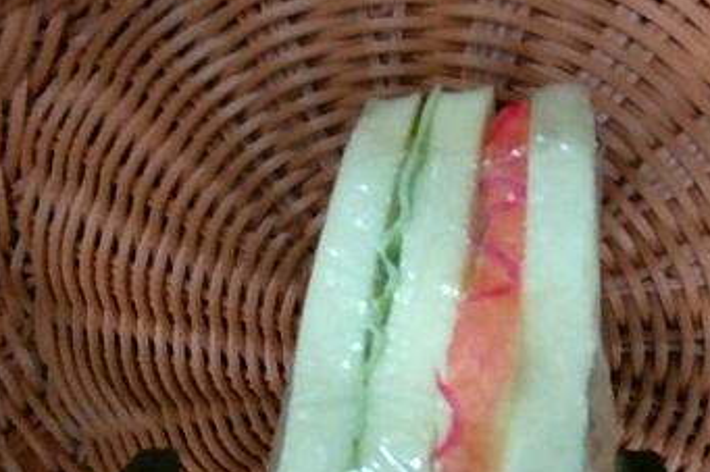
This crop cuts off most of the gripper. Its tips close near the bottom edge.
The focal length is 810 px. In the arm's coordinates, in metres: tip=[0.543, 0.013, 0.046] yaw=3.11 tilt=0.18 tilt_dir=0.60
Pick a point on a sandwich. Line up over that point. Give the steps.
Sandwich: pixel (442, 410)
Spot straight below the gripper: (405, 468)
Error right in the image ≈ 0.013 m
Error up in the image ≈ 0.030 m
Image right, in the arm's axes = (cos(yaw), sin(yaw)) = (cos(3.11), sin(3.11)) = (-1.000, 0.032)
Image up, in the arm's axes = (-sin(yaw), cos(yaw)) = (-0.032, -1.000)
Move = error right · image right + error up · image up = 0.013 · (-1.000, 0.032) + 0.030 · (-0.032, -1.000) = (-0.014, -0.030) m
Target = tip + move = (0.543, 0.013) + (-0.014, -0.030) = (0.529, -0.017) m
Distance to move = √((-0.014)² + (-0.030)²) = 0.033 m
Lined up before moving (within 0.02 m)? 0.033 ≥ 0.02, so no
